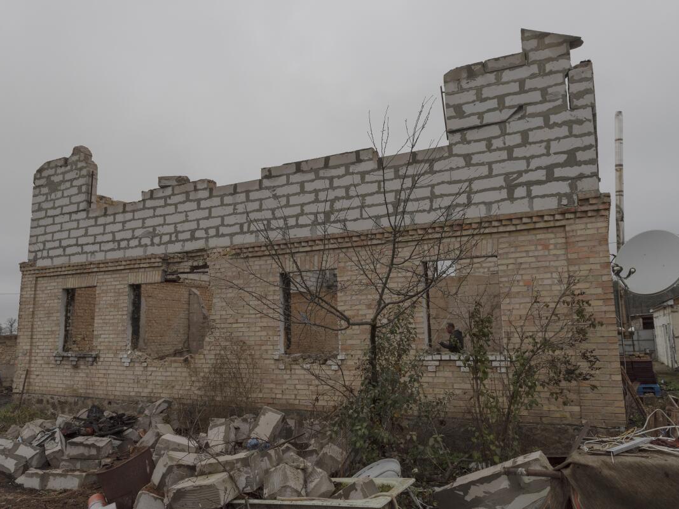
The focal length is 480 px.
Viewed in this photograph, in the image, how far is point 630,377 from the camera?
9.74 m

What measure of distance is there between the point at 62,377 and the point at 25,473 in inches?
150

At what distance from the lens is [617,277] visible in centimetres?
759

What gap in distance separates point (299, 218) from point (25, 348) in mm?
6924

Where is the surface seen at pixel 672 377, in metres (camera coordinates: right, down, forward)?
(11.31, 4.17, 16.31)

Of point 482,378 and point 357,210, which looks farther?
point 357,210

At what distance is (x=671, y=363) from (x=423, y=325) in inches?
774

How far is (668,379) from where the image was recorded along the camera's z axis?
1514 cm

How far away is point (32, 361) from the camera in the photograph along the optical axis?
32.6ft

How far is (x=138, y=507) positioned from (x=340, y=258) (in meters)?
4.12

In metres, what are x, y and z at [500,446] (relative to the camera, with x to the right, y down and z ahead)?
(1.68, 2.01, 5.01)

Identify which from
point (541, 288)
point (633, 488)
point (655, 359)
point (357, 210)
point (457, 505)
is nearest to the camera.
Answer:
point (633, 488)

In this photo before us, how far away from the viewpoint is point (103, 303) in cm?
922

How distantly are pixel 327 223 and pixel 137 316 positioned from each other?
4443 millimetres

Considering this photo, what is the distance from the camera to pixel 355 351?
6959 mm

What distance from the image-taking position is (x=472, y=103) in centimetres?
676

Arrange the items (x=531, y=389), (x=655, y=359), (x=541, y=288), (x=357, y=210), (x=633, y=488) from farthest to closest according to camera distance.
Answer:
(x=655, y=359) > (x=357, y=210) > (x=541, y=288) > (x=531, y=389) > (x=633, y=488)

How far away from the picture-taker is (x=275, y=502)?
3.80m

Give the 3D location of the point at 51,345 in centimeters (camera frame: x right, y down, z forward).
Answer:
(-592, 187, 977)

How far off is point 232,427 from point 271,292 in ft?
7.19

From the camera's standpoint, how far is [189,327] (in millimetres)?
14292

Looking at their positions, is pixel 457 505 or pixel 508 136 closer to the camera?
pixel 457 505
